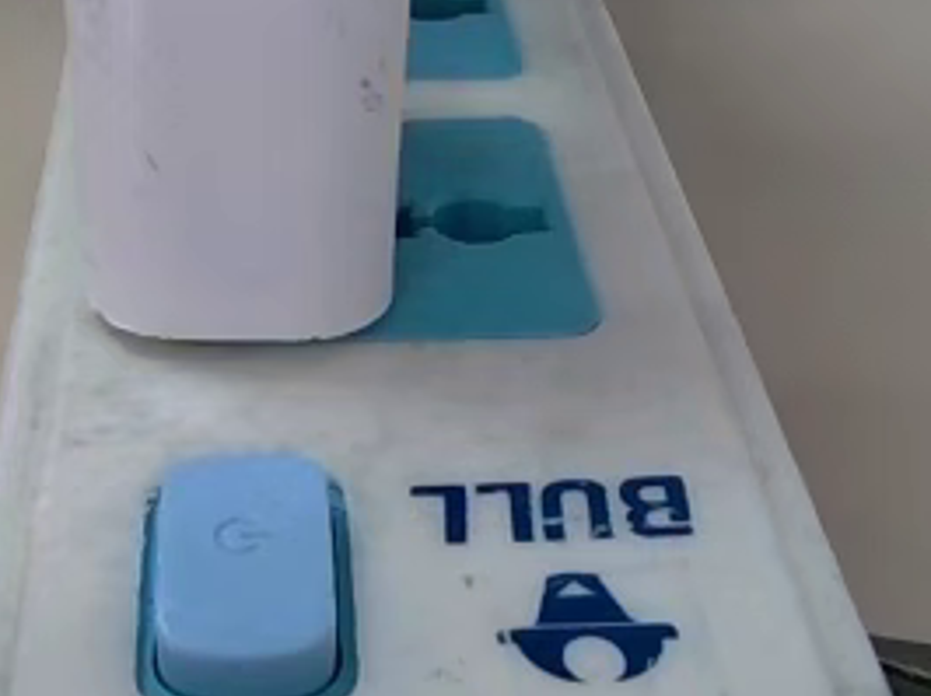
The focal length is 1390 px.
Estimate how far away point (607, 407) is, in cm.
9.5
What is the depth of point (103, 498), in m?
0.089
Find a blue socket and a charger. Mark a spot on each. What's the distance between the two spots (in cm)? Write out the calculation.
Blue socket: at (491, 274), depth ≈ 10.5 cm
Charger: at (243, 19), depth ≈ 8.5 cm
Difference in the image plane ≈ 2.2 cm
Depth difference = 10.5 - 8.5 = 2.0 cm
Straight-line distance = √(difference in the image plane² + depth difference²) = √(2.2² + 2.0²) = 3.0 cm
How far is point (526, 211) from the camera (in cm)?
11.2
